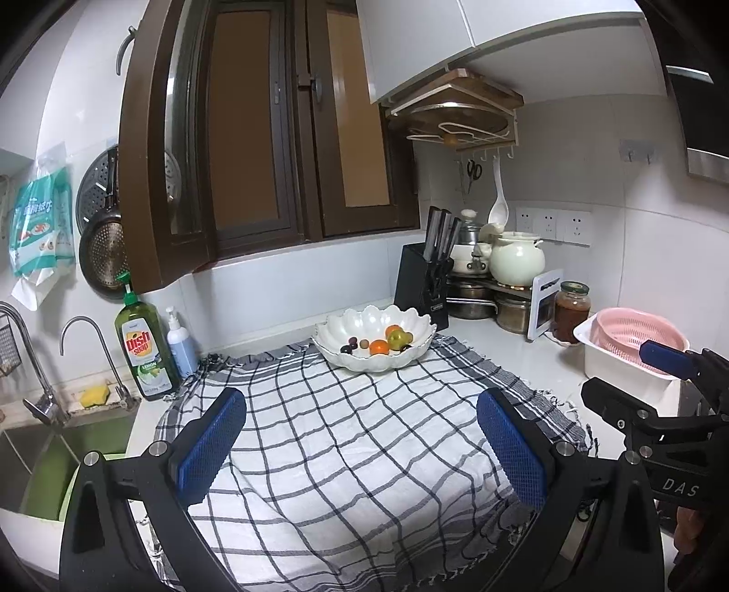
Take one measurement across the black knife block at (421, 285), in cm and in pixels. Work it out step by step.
Actual size ≈ 14.1 cm
Endpoints: (396, 284), (446, 287)
Size in pixels = √((446 - 396)² + (287 - 284)²) = 50 px
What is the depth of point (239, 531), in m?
0.241
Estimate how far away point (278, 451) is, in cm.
38.6
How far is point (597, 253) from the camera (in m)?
0.538
